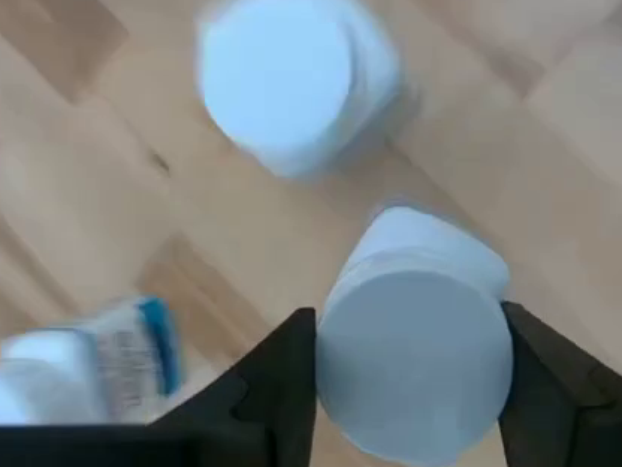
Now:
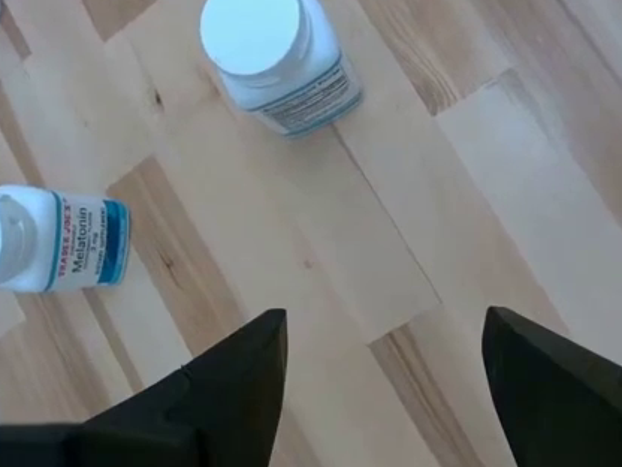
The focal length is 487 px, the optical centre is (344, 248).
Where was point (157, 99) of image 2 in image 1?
[160, 162]
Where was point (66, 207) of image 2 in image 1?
[100, 342]
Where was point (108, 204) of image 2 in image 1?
[145, 308]
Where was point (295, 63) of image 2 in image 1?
[354, 111]
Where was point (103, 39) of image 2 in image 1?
[72, 103]
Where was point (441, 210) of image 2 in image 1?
[561, 219]
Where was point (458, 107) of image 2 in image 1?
[555, 78]
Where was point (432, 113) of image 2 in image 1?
[520, 94]
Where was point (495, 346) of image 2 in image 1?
on the gripper
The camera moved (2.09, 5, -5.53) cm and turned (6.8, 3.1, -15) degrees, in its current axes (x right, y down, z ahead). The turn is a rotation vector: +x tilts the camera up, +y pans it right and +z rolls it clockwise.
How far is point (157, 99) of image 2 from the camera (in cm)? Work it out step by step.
In image 1: (160, 162)
Lens distortion: small
Corrected for the turn = (160, 162) rotated by (-6.8, -3.1, 15) degrees = (155, 171)
Parallax in y = 171 - 99 = 72 px
Pixels from centre = 171 - 248 = -77 px
Depth = (focal length · move down - pixels from centre · move ahead) / parallax = (487 · 5 - (-77) · (-5.53)) / 72 = (2435 - 425.81) / 72 = 2009.19 / 72 = 27.9 cm
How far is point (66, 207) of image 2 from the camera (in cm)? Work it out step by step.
In image 1: (100, 342)
Lens distortion: small
Corrected for the turn = (100, 342) rotated by (-6.8, -3.1, 15) degrees = (35, 332)
Parallax in y = 332 - 207 = 125 px
Pixels from centre = 332 - 248 = 84 px
Depth = (focal length · move down - pixels from centre · move ahead) / parallax = (487 · 5 - 84 · (-5.53)) / 125 = (2435 - (-464.52)) / 125 = 2899.52 / 125 = 23.2 cm
